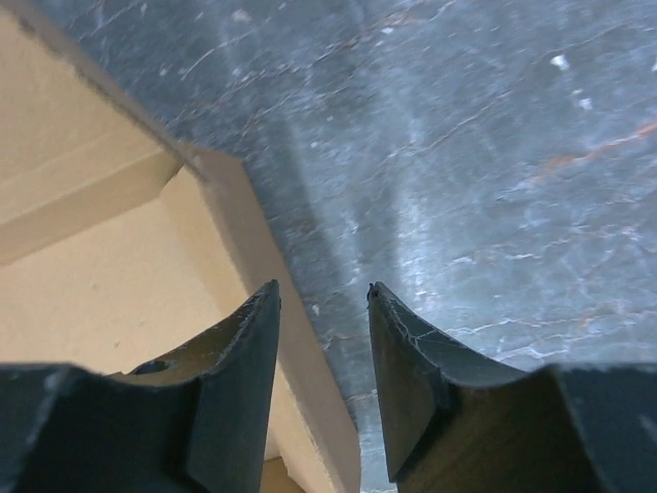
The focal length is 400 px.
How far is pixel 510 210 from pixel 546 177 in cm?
2.4

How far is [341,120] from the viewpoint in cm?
21.0

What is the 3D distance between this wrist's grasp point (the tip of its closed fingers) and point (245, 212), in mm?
70

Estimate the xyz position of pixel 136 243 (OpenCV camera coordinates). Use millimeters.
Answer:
(-112, -2, 232)

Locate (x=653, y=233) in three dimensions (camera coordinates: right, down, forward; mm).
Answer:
(169, -7, 206)

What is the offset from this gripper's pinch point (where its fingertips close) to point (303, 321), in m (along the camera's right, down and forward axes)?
(-0.012, 0.024, 0.073)

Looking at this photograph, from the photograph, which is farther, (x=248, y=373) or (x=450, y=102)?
(x=450, y=102)

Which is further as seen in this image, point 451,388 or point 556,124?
point 556,124

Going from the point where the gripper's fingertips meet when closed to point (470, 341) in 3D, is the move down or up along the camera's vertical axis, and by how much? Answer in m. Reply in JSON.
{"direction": "down", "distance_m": 0.037}

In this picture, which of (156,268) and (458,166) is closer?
(458,166)

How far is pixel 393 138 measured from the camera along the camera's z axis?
0.209 m

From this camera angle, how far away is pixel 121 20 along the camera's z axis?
0.210m

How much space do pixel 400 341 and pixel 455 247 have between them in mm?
140

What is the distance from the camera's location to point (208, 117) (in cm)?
21.6

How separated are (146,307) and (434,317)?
0.171m

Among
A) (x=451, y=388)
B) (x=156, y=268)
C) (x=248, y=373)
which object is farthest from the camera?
(x=156, y=268)

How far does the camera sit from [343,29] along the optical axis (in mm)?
201

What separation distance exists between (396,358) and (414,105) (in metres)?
0.153

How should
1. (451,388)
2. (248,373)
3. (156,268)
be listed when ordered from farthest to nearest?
(156,268), (248,373), (451,388)

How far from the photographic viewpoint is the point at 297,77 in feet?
0.681

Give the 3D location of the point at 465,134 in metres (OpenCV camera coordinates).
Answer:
(0.071, -0.059, 0.205)

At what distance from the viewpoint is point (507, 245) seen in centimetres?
21.5

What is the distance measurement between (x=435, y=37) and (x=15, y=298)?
0.941ft

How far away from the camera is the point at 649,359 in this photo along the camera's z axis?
0.722 feet

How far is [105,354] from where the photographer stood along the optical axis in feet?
0.820

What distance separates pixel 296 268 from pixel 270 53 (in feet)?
0.377

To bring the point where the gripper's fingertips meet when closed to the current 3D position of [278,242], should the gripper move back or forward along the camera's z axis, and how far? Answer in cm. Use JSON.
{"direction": "forward", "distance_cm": 7.7}
